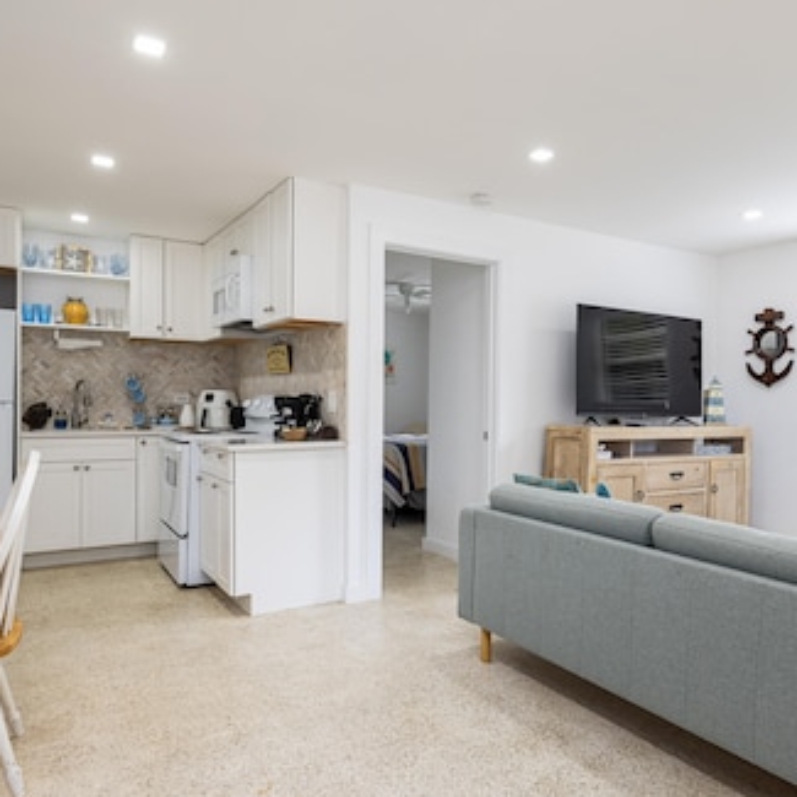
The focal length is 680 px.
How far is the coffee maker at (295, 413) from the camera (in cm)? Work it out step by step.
Edge pixels: (274, 411), (322, 411)
True size ≈ 29.4 cm
Size in pixels = 322 − 274 = 48 px
Distance from the camera = focal length × true size ÷ size in pixels = 680 × 29.4 ÷ 48 = 416.5 cm
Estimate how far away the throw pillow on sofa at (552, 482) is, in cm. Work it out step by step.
Edge pixels: (513, 477), (582, 487)
True size ≈ 29.7 cm
Size in pixels = √((582 − 513)² + (487 − 477)²) = 70 px
Distance from the camera = focal length × true size ÷ size in pixels = 680 × 29.7 ÷ 70 = 288.5 cm
